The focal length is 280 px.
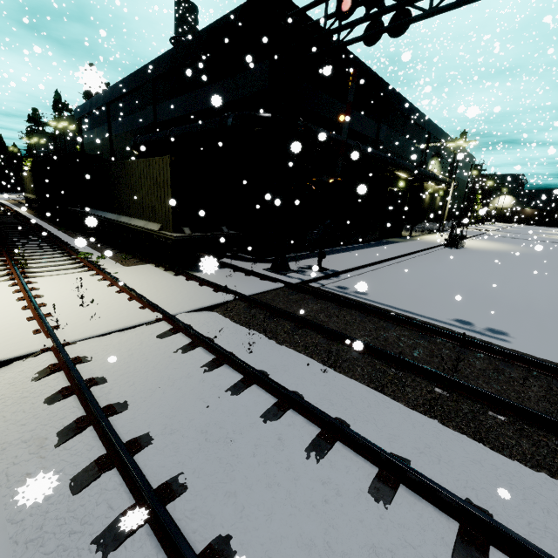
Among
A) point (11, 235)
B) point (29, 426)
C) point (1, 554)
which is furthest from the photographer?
point (11, 235)

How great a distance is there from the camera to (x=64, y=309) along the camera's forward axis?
6816 mm

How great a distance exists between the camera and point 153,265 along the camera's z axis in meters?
11.4

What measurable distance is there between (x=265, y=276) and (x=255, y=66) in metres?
9.35

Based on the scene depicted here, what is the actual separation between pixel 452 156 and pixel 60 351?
39329mm

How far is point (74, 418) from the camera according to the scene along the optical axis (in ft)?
12.1

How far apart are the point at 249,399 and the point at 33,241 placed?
16.6 metres

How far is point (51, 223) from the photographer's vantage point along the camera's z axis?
74.0 feet

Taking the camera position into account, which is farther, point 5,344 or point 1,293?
point 1,293

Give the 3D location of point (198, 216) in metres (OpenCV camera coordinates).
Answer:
(-3.11, -2.41, 10.77)

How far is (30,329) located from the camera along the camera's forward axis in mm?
5777

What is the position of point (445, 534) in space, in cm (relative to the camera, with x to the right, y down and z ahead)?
(160, 245, 267)

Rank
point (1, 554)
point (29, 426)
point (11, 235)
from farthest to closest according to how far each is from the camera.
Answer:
point (11, 235) > point (29, 426) > point (1, 554)

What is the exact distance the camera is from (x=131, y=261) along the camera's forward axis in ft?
40.0

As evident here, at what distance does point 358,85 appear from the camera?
17.0 m

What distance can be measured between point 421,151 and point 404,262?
16.8 m

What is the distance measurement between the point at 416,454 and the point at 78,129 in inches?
1592

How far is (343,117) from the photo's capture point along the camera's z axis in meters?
10.5

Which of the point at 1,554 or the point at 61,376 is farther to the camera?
the point at 61,376

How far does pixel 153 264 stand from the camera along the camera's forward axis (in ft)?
37.8

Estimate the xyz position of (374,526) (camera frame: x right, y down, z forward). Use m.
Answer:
(0.93, 2.40, 2.71)

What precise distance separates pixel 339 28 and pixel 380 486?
10.7 metres

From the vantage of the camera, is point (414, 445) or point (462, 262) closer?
point (414, 445)
